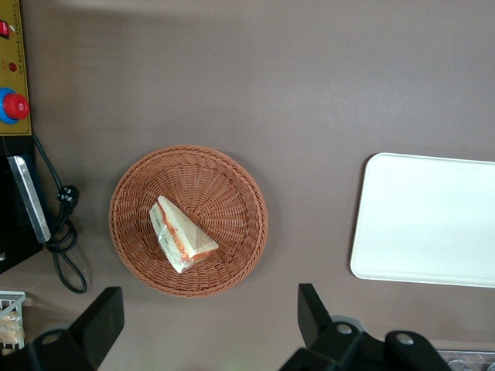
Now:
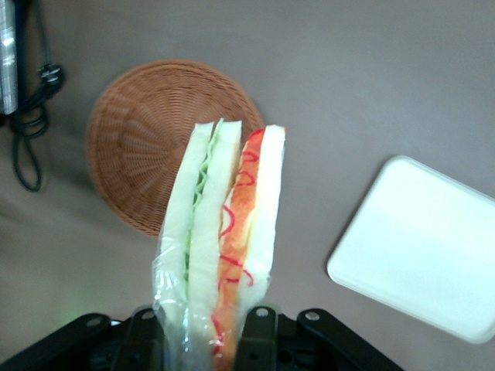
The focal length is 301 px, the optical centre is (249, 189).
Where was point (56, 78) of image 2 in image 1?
[71, 197]
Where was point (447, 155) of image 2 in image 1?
[415, 137]
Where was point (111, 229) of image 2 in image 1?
[156, 302]
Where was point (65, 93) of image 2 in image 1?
[81, 204]
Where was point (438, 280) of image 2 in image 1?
[454, 245]
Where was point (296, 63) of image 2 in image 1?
[258, 111]
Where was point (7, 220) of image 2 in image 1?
[69, 324]
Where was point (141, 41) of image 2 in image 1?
[128, 141]
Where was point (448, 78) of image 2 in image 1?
[388, 75]
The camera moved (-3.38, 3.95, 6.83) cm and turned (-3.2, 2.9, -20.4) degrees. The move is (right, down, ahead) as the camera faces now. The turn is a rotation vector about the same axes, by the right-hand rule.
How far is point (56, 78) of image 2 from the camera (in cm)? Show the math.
Same point in image 1: (71, 197)
Lens distortion: small
Without the rotation = (71, 197) rotated by (3.2, -2.9, 20.4) degrees = (61, 113)
Parallax in y = 113 - 78 = 35 px
Pixels from centre = 113 - 189 = -76 px
Depth = (focal length × move down - pixels from centre × move ahead) / parallax = (301 × 3.95 - (-76) × 6.83) / 35 = (1188.95 - (-519.08)) / 35 = 1708.03 / 35 = 48.8 cm
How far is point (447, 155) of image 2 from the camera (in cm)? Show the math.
Same point in image 1: (415, 137)
Lens distortion: small
Without the rotation = (415, 137) rotated by (3.2, -2.9, 20.4) degrees = (407, 179)
Parallax in x = 407 - 447 = -40 px
Pixels from centre = 407 - 249 = 158 px
Depth = (focal length × move right - pixels from centre × move ahead) / parallax = (301 × (-3.38) - 158 × 6.83) / (-40) = (-1017.38 - 1079.14) / (-40) = -2096.52 / (-40) = 52.4 cm
